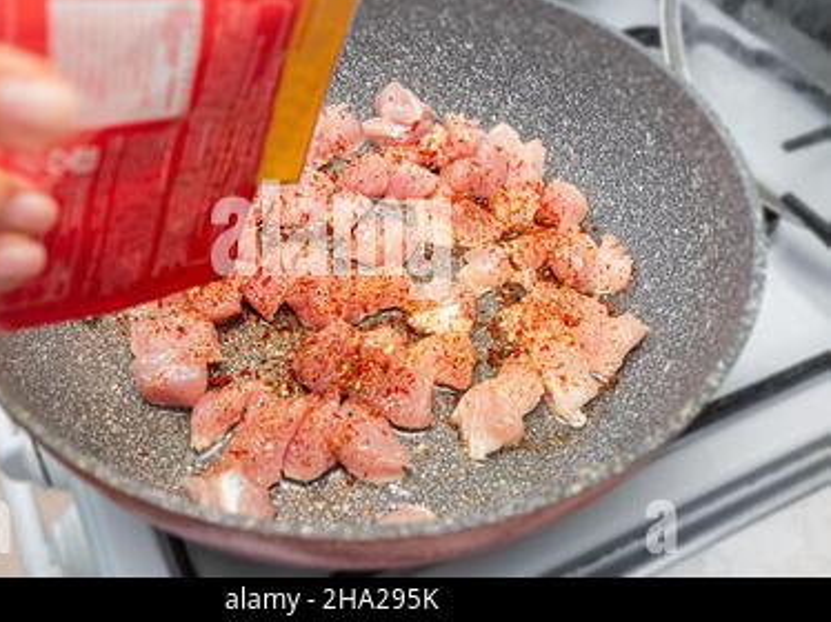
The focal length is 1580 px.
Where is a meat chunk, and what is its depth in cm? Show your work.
Position in the image: (569, 345)
Edges: (529, 292), (605, 385)
Apparent size = √((605 - 529)² + (385 - 292)²) = 120 px
Real size ≈ 4.3 cm
Distance from the camera = focal length × real size / apparent size = 1580 × 4.3 / 120 = 56.6 cm
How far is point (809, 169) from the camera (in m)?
0.611
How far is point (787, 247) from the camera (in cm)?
60.6
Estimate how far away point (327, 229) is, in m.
0.610
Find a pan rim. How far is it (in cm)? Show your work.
Position in the image: (483, 516)
Edges: (123, 496), (756, 216)
Apparent size = √((756 - 123)² + (496 - 216)²) = 692 px
Real size ≈ 20.3 cm
Distance from the camera = focal length × real size / apparent size = 1580 × 20.3 / 692 = 46.3 cm
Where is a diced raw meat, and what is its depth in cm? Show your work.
Position in the image: (392, 380)
Edges: (363, 334), (421, 427)
Apparent size = √((421 - 363)² + (427 - 334)²) = 110 px
Real size ≈ 3.9 cm
Distance from the camera = focal length × real size / apparent size = 1580 × 3.9 / 110 = 56.0 cm
